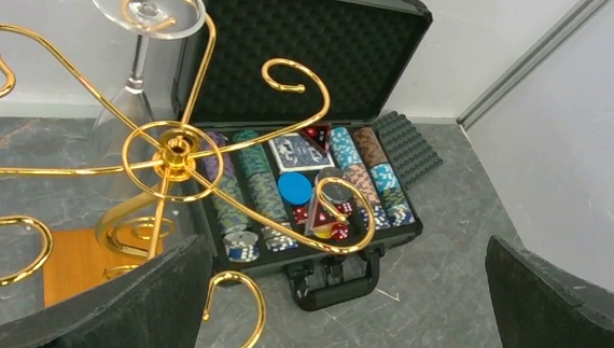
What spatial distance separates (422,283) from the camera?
71.8 centimetres

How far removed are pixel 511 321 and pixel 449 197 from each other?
766 millimetres

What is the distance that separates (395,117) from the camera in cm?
87.9

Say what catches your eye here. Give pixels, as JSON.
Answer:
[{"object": "glass", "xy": [145, 0]}]

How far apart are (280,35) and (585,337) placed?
568mm

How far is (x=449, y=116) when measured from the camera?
3.297 feet

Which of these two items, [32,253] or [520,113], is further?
[520,113]

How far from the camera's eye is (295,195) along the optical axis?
0.636 m

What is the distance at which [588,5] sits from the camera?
774 mm

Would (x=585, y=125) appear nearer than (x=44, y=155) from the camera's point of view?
No

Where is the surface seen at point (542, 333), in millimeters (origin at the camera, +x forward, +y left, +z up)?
(99, -53, -36)

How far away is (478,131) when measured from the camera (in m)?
1.010

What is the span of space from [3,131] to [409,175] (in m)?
0.587

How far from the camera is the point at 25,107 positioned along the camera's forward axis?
620 millimetres

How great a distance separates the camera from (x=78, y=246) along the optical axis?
53.1 cm

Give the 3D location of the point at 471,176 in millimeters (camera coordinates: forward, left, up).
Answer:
(918, -335, -4)

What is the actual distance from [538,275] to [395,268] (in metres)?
0.626

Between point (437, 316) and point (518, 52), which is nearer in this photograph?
point (437, 316)
